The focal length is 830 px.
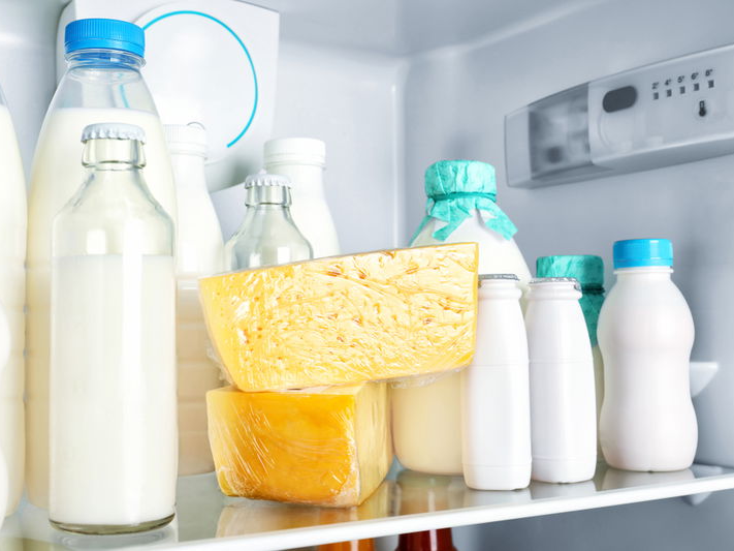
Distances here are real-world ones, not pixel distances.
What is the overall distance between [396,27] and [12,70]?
485mm

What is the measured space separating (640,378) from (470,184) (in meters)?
0.24

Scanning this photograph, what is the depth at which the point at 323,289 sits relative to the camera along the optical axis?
648mm

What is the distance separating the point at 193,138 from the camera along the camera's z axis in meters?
0.85

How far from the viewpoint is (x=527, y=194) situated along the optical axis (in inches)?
42.2

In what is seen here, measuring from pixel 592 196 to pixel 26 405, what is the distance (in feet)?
2.19

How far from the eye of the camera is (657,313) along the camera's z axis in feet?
2.56

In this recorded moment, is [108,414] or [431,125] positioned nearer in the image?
[108,414]

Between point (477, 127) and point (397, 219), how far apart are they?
0.62 feet

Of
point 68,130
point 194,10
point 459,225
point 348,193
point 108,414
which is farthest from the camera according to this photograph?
point 348,193

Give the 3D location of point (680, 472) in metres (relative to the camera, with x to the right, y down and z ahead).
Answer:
(0.30, 0.19, 0.79)

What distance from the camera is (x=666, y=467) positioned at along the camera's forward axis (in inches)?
30.9

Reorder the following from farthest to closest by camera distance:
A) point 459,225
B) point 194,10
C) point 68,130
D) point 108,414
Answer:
point 194,10 > point 459,225 > point 68,130 > point 108,414

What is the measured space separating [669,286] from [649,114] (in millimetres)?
201

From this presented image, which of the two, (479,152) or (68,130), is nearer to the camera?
(68,130)

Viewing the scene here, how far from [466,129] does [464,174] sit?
39 centimetres

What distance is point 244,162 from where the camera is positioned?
39.4 inches

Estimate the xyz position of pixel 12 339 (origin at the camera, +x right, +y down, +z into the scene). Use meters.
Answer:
(-0.27, 0.05, 0.63)

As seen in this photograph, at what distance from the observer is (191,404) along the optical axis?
2.53ft

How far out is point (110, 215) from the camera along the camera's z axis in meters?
0.55

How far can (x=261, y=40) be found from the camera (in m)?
1.02

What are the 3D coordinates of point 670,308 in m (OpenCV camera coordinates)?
(0.29, 0.03, 0.79)

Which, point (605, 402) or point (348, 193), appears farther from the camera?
point (348, 193)
